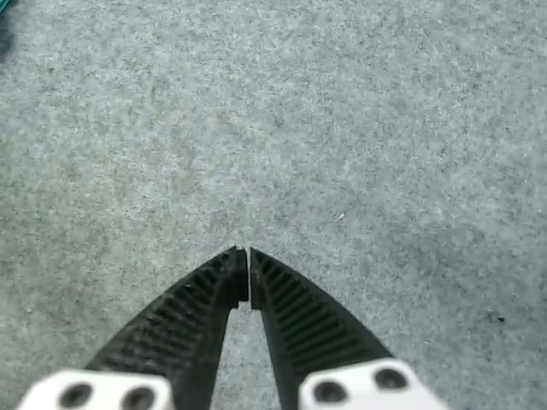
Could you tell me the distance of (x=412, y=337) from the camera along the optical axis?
20.2 cm

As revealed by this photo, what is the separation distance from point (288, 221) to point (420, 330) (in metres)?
0.089

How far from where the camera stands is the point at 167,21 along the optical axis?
0.808ft

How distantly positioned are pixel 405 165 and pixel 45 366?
0.773 feet

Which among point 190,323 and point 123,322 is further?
point 123,322

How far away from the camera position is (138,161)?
0.236 metres

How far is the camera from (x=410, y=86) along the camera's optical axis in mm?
221

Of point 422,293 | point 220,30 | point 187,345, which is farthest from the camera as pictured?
point 220,30

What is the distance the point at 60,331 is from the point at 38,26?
0.198m

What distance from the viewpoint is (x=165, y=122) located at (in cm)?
23.7

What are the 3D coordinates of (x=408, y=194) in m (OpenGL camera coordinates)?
(0.077, 0.003, -0.213)

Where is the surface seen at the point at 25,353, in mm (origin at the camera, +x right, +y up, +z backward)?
(-143, -91, -228)

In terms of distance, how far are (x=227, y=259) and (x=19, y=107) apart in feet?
0.686

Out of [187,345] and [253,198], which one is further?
[253,198]

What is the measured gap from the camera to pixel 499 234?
20.4 centimetres

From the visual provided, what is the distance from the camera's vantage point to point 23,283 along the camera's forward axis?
235 millimetres

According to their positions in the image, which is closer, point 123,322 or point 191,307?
point 191,307

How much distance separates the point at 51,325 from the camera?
22.9cm

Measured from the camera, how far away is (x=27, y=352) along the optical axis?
0.228 m

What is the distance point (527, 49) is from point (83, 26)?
0.269m

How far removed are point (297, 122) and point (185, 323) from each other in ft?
0.511

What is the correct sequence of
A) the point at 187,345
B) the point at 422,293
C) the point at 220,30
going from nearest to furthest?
the point at 187,345
the point at 422,293
the point at 220,30

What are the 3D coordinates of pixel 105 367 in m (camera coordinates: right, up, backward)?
(-0.034, -0.035, -0.081)
